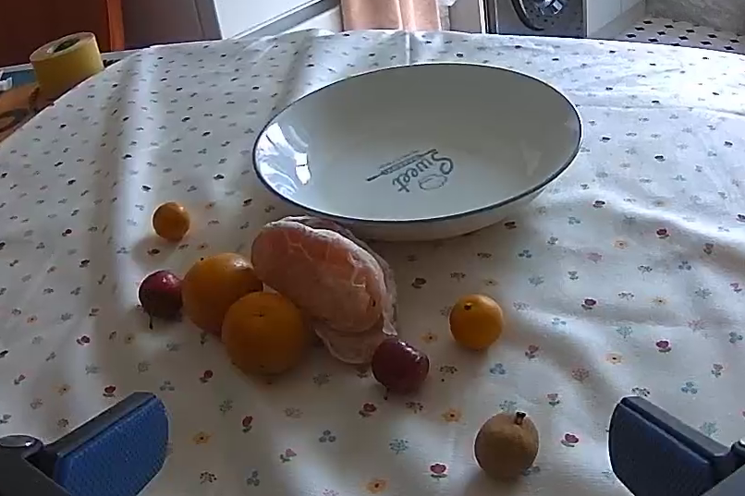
Does nudging the small tan fruit at [506, 444] on its right side, as the camera sees it, move it closer or farther, relative to the dark red fruit at [163, 295]?
Closer
From the viewpoint of someone looking back toward the camera, is the dark red fruit at [163, 295] right of the small tan fruit at [506, 444]?
Yes
